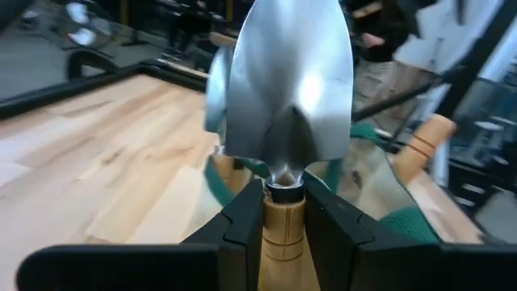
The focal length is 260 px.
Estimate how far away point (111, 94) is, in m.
0.510
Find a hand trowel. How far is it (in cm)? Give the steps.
Pixel: (288, 89)
Opposite edges: (228, 88), (352, 90)
Apparent size = sqrt((352 - 228)**2 + (90 - 88)**2) = 124 px
Actual size ~ 4.6 cm
Depth = focal length * actual size / apparent size = 260 * 4.6 / 124 = 9.6 cm
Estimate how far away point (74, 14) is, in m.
3.117
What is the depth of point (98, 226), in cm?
24.9
